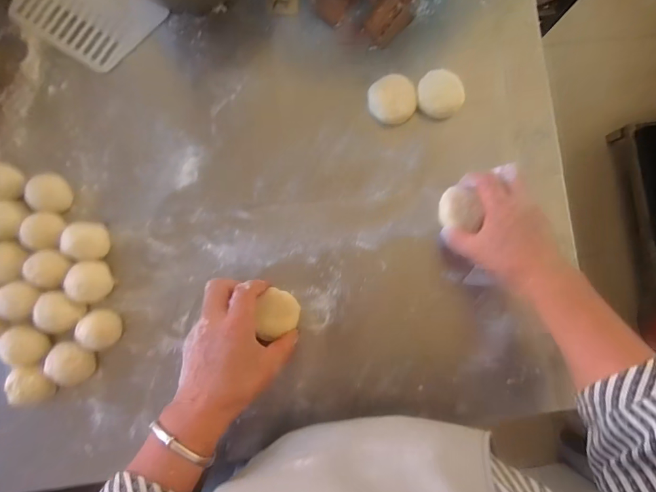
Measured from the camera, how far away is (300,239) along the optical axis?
466 mm

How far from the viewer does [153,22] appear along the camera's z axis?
1.595ft

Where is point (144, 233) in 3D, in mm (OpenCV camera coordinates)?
(-217, -15, 464)

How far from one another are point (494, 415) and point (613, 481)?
144 millimetres

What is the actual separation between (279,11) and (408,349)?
0.45m

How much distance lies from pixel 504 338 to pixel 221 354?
329 millimetres

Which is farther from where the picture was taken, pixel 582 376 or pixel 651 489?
pixel 582 376

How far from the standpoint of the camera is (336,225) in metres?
0.47

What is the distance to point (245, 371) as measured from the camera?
1.236 ft

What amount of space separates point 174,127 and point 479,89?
15.18 inches

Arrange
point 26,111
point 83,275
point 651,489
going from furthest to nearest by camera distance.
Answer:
1. point 26,111
2. point 83,275
3. point 651,489

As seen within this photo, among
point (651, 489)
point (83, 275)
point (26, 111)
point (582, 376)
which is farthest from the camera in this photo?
point (26, 111)

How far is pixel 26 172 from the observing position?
457 mm

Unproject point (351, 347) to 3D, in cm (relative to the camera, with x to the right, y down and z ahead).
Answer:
(2.9, 12.0, 45.6)

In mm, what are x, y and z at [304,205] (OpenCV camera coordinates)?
(-27, -48, 471)

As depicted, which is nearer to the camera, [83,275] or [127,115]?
[83,275]

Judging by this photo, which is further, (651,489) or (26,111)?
(26,111)

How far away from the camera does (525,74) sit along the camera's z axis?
49.1 cm

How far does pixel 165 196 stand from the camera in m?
0.47

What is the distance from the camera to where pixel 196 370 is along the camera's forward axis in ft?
1.21

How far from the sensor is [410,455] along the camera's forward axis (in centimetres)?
26.8

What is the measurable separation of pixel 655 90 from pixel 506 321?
157.8cm

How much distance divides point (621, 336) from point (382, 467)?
23.9 centimetres
